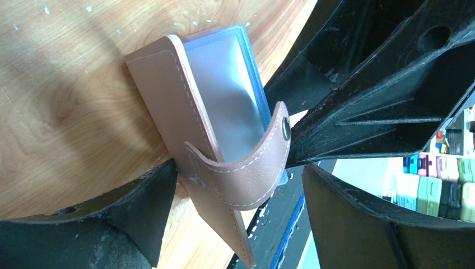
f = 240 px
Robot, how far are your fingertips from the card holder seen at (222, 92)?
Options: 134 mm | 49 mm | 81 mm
49 mm

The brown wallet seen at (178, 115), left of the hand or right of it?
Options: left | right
left

